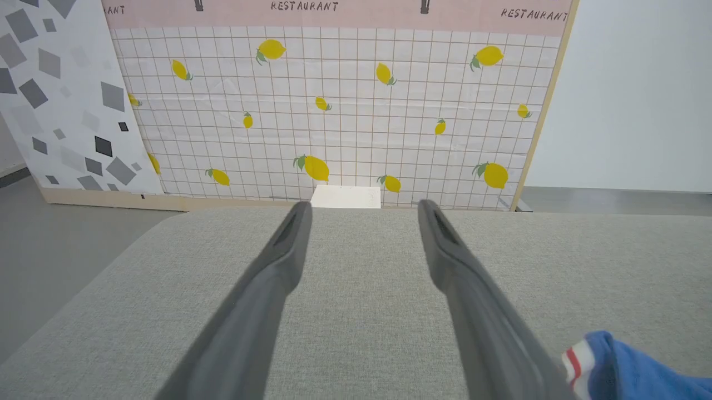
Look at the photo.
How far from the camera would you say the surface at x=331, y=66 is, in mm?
763
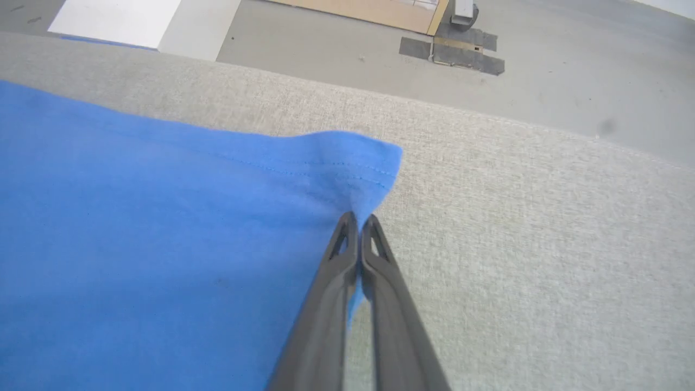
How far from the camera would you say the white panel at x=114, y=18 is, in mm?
457
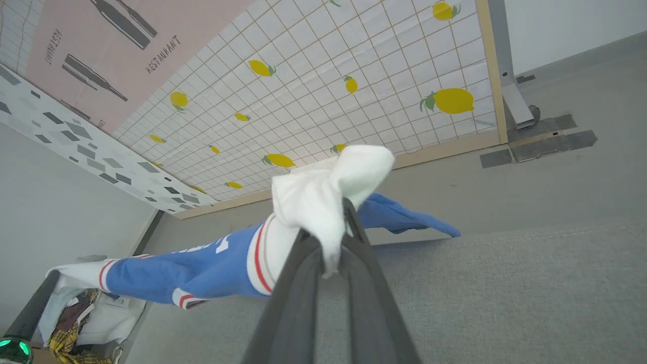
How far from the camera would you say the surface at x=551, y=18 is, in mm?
584
